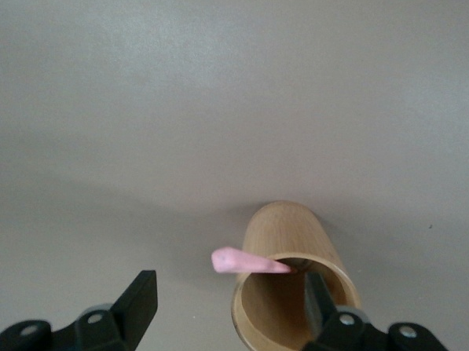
> Homework: in the wrist camera image, how far above or below the gripper axis is the tan wooden cylinder?
Up: 1.1 centimetres.
> What's the along-axis gap between the gripper tips and the tan wooden cylinder?
Roughly 5.1 centimetres.
> The tan wooden cylinder, relative to the gripper: left side or right side?
Right.
